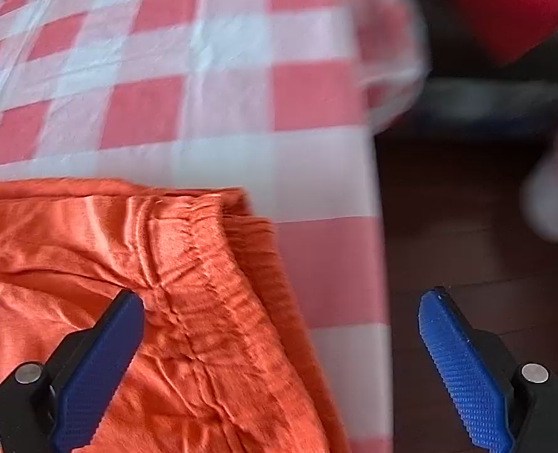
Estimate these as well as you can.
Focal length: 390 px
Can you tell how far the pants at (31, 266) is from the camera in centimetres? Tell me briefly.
About 17.2 cm.
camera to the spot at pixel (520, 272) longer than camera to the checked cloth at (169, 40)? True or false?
True
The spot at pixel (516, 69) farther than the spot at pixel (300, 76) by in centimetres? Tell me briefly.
Around 32.1 cm deeper.
